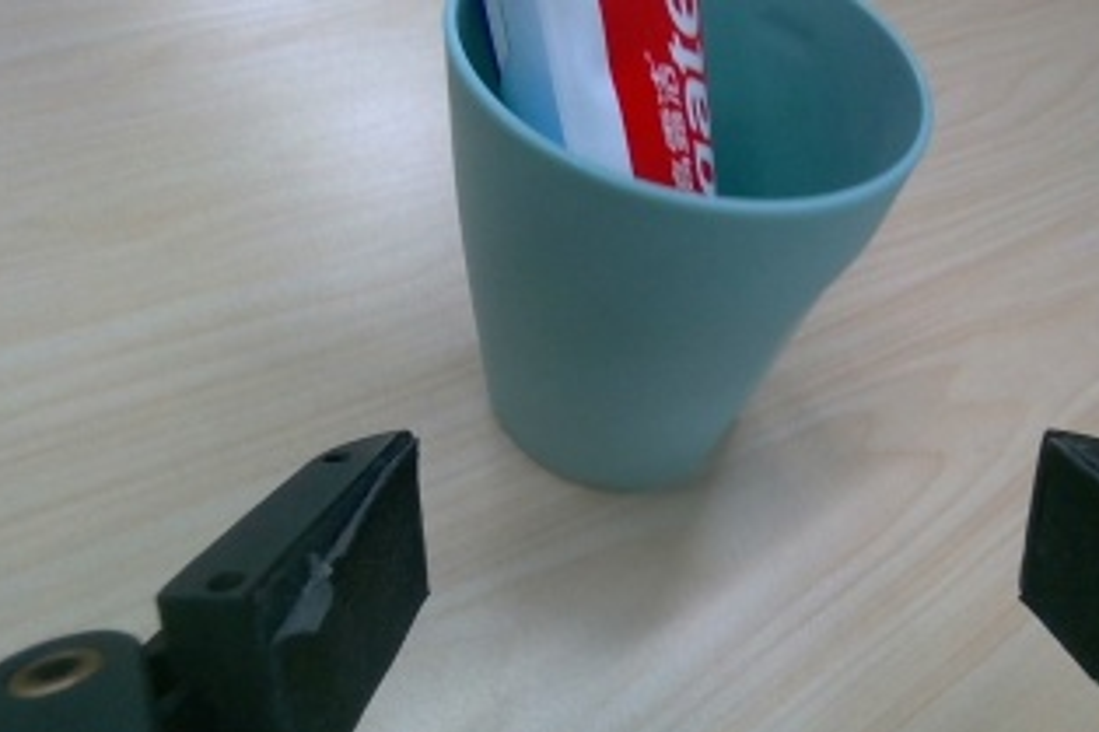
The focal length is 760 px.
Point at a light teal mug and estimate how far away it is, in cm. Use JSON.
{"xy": [649, 288], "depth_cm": 12.8}
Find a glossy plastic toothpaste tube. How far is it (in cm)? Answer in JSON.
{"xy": [600, 57], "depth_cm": 13.2}
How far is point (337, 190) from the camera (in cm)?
23.6
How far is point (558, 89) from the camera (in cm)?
13.1
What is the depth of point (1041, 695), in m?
0.186
